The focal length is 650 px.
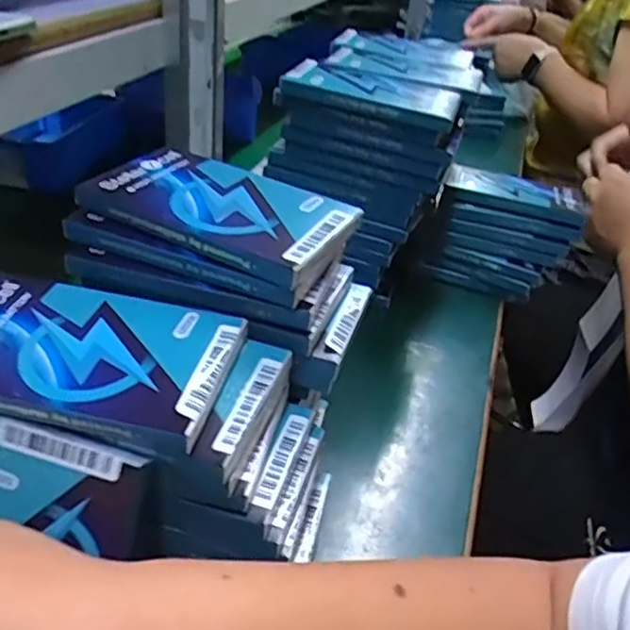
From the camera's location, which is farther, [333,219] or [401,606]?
[333,219]

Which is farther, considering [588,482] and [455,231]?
[588,482]

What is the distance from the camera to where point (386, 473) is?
1.435 ft

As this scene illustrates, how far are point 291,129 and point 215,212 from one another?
213 mm

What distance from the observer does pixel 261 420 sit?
309 millimetres

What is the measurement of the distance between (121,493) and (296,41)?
98.8cm

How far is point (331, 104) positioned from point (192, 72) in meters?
0.146

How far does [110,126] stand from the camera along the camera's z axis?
33.08 inches

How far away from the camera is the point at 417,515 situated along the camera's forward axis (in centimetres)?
41.0

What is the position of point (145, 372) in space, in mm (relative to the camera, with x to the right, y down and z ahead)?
(-74, 25, 282)

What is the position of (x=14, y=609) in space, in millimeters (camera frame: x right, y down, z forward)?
(-96, 94, 207)

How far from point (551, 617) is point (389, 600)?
0.220 ft

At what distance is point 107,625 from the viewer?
0.212 meters

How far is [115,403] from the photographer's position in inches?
10.61

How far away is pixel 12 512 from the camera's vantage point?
280mm

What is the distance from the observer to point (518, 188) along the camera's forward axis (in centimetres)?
63.6

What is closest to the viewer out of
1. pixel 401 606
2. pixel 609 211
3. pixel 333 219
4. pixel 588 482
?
pixel 401 606

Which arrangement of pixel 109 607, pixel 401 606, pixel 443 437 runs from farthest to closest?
pixel 443 437 > pixel 401 606 > pixel 109 607

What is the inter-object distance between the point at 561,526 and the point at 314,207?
1.784ft

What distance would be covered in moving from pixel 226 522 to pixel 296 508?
39 millimetres

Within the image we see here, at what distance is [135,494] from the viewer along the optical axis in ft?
0.939

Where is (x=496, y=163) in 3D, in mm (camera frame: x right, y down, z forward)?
(282, -235, 1007)

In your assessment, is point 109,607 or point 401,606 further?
point 401,606
